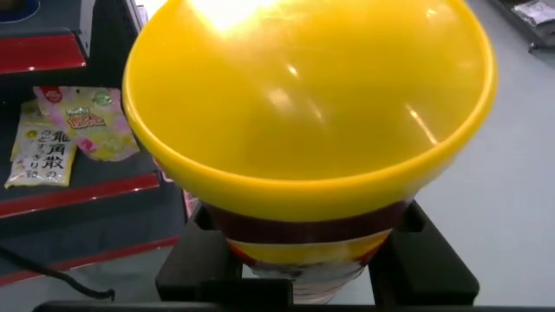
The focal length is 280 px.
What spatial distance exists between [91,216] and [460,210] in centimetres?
162.1

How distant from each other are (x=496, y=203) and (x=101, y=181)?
5.699ft

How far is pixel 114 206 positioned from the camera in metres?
1.07

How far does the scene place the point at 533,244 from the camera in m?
1.35

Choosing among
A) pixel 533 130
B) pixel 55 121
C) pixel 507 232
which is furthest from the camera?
pixel 533 130

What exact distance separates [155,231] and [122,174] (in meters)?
0.40

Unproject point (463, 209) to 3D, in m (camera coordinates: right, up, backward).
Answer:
(0.932, -0.255, -1.403)

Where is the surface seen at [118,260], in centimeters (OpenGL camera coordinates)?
(-60.5, -39.8, -110.3)

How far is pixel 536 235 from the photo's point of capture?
1.37 metres

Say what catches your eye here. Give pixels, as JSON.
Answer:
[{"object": "can", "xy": [303, 113]}]

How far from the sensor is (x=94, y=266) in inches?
42.62

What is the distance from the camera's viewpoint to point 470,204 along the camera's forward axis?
1420 mm

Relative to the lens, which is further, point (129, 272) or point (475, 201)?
point (475, 201)

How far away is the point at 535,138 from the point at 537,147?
0.07 meters

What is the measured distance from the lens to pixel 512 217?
141.0 cm

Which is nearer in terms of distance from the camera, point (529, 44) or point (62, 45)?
point (62, 45)

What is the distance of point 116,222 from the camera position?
1.04m

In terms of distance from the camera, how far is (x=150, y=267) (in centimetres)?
111.2
